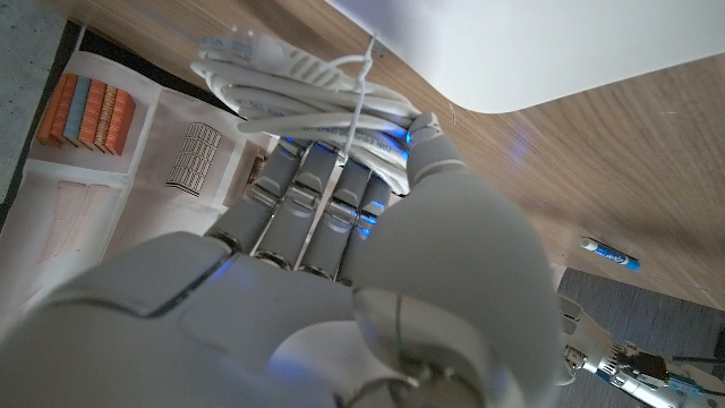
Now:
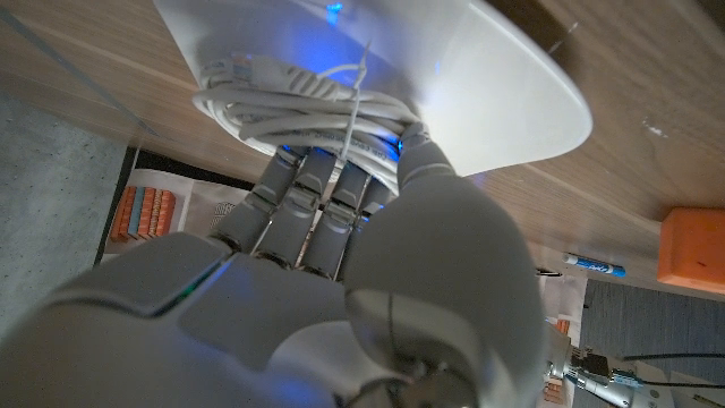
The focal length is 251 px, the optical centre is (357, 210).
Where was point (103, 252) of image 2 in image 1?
[27, 156]
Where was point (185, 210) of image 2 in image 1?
[148, 123]
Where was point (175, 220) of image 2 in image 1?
[133, 133]
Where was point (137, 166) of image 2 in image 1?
[82, 48]
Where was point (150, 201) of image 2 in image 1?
[98, 99]
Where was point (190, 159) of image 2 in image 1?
[158, 53]
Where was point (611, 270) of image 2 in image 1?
[626, 261]
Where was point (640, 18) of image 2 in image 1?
out of view
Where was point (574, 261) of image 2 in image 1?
[594, 247]
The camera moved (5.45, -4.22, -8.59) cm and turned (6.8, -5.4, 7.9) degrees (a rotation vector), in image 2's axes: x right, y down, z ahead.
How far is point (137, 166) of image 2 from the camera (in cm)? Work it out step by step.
In image 1: (82, 48)
Lens distortion: small, but non-square pixels can throw off triangulation
Depth by eye ≈ 61.5 cm
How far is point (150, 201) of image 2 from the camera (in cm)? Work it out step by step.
In image 1: (98, 99)
Lens distortion: small, but non-square pixels can throw off triangulation
Depth by eye ≈ 56.3 cm
